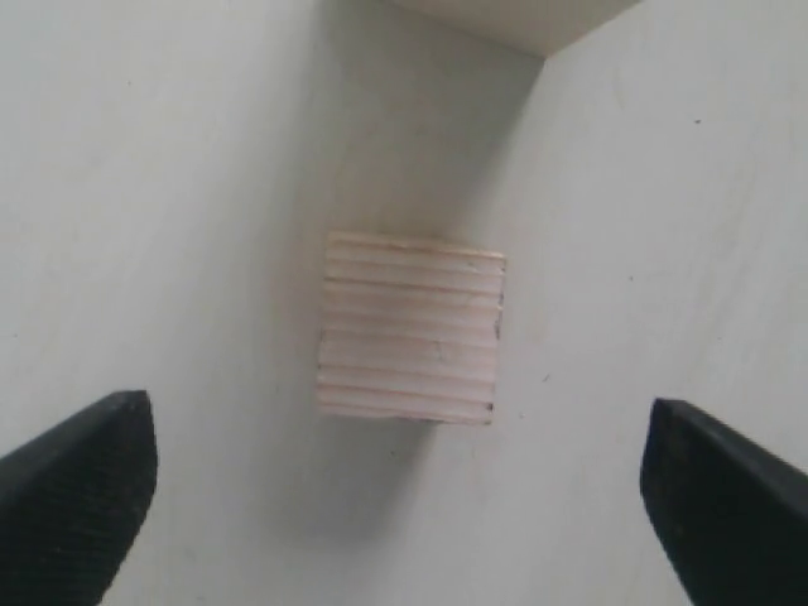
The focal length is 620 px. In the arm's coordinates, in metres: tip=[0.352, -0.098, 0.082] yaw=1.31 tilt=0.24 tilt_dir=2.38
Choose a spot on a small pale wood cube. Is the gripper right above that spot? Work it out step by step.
Small pale wood cube: at (410, 306)
Going straight down, the gripper lands at: (385, 364)
Offset right in the picture ~ 0.007 m
Offset up in the picture ~ 0.016 m
Picture right, in the arm's axes = (cos(yaw), sin(yaw)) = (cos(1.31), sin(1.31)) = (0.258, 0.966)
Picture up, in the arm's axes = (-sin(yaw), cos(yaw)) = (-0.966, 0.258)
Move = offset right * picture right + offset up * picture up = 0.007 * (0.258, 0.966) + 0.016 * (-0.966, 0.258) = (-0.014, 0.011) m
Target = tip + move = (0.352, -0.098) + (-0.014, 0.011) = (0.338, -0.087) m
Distance to move = sqrt((-0.014)**2 + 0.011**2) = 0.018 m
Lined up (within 0.02 m)? 0.018 < 0.02, so yes
